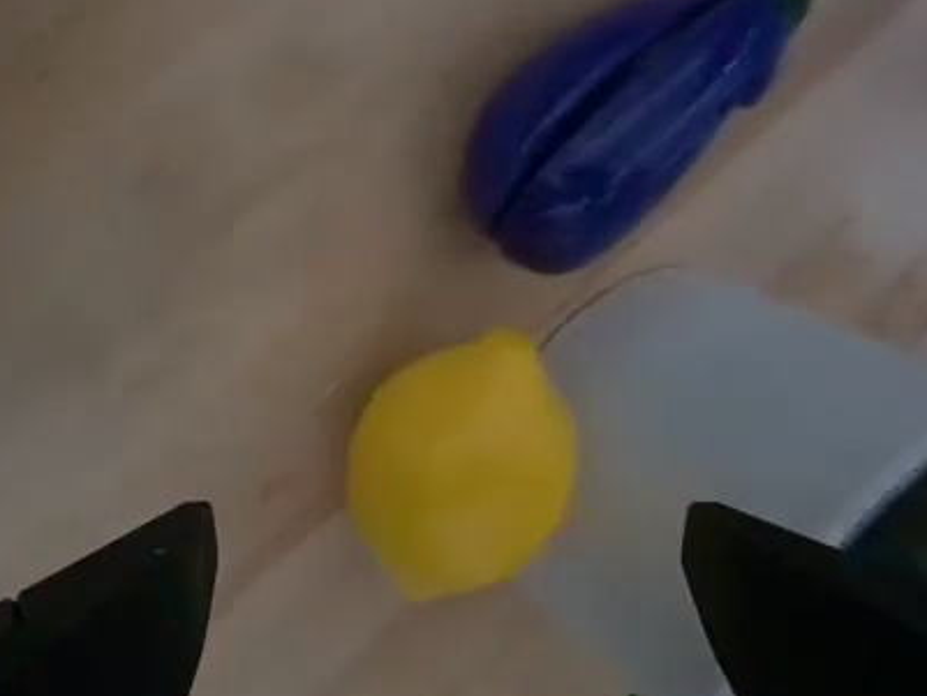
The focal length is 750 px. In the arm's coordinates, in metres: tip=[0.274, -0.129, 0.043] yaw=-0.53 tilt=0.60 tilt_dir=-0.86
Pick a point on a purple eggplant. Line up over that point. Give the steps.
Purple eggplant: at (604, 116)
Spot straight below the gripper: (288, 394)
Offset right in the image ≈ 0.042 m
Offset up in the image ≈ 0.053 m
Image right, in the arm's axes = (cos(yaw), sin(yaw)) = (cos(-0.53), sin(-0.53)) = (0.863, -0.506)
Image up, in the arm's axes = (-sin(yaw), cos(yaw)) = (0.506, 0.863)
Move = offset right · image right + offset up · image up = 0.042 · (0.863, -0.506) + 0.053 · (0.506, 0.863) = (0.063, 0.024) m
Target = tip + move = (0.274, -0.129) + (0.063, 0.024) = (0.337, -0.105) m
Distance to move = √(0.063² + 0.024²) = 0.067 m
Lined up before the move (within 0.02 m)? 0.067 ≥ 0.02, so no
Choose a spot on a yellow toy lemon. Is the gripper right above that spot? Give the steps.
Yellow toy lemon: at (461, 477)
Spot straight below the gripper: (288, 394)
Offset right in the image ≈ 0.017 m
Offset up in the image ≈ -0.007 m
Image right, in the arm's axes = (cos(yaw), sin(yaw)) = (cos(-0.53), sin(-0.53)) = (0.863, -0.506)
Image up, in the arm's axes = (-sin(yaw), cos(yaw)) = (0.506, 0.863)
Move = offset right · image right + offset up · image up = 0.017 · (0.863, -0.506) + (-0.007) · (0.506, 0.863) = (0.011, -0.015) m
Target = tip + move = (0.274, -0.129) + (0.011, -0.015) = (0.285, -0.144) m
Distance to move = √(0.011² + (-0.015)²) = 0.019 m
Lined up (within 0.02 m)? 0.019 < 0.02, so yes
